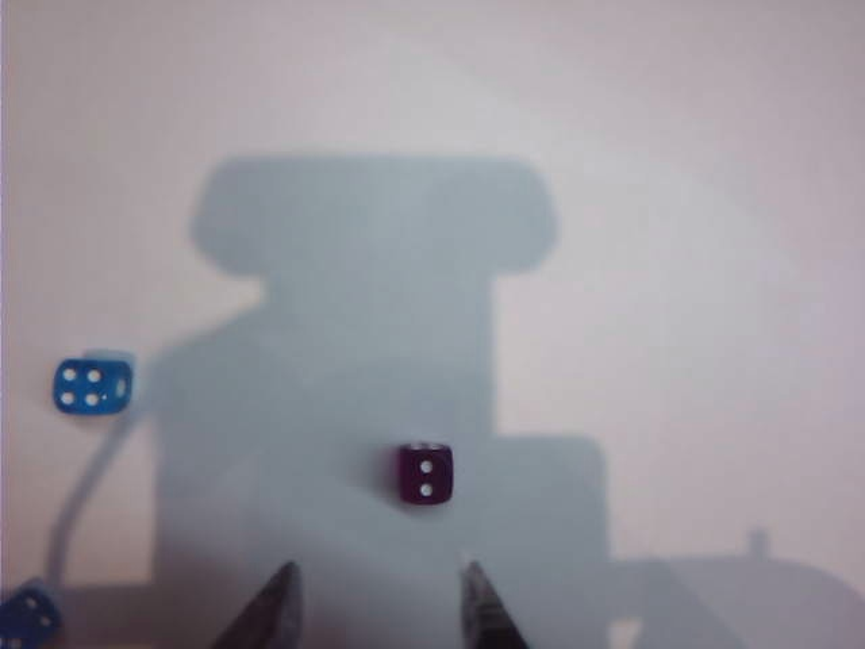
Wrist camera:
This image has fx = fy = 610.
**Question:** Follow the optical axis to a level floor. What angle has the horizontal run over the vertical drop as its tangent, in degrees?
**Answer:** 5 degrees

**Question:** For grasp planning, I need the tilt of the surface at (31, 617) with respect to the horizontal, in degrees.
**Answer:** 50 degrees

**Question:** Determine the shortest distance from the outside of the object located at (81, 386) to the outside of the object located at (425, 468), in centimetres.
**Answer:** 5.9 cm

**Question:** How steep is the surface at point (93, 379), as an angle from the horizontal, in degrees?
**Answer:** 13 degrees

